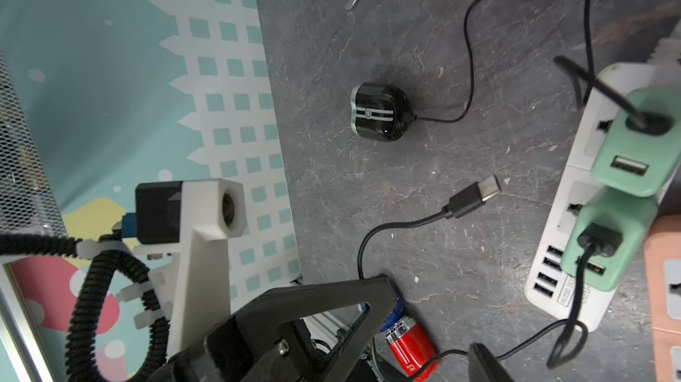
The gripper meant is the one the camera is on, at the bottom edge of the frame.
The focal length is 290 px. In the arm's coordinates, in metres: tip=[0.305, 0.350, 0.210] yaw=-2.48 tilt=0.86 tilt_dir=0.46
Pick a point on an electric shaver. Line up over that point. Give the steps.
Electric shaver: pixel (379, 112)
Going straight down, the gripper lands at: (558, 237)
Gap right in the image ≈ -0.179 m
Gap up in the image ≈ 0.076 m
Image right, in the arm's axes = (cos(yaw), sin(yaw)) = (cos(-2.48), sin(-2.48)) = (-0.789, -0.614)
Image up, in the arm's axes = (-sin(yaw), cos(yaw)) = (0.614, -0.789)
Move = gap right · image right + gap up · image up = -0.179 · (-0.789, -0.614) + 0.076 · (0.614, -0.789) = (0.188, 0.050) m
Target = tip + move = (0.305, 0.350) + (0.188, 0.050) = (0.493, 0.400) m
Length of the move = √(0.188² + 0.050²) = 0.195 m
Lined up already (within 0.02 m)? 0.195 ≥ 0.02, so no
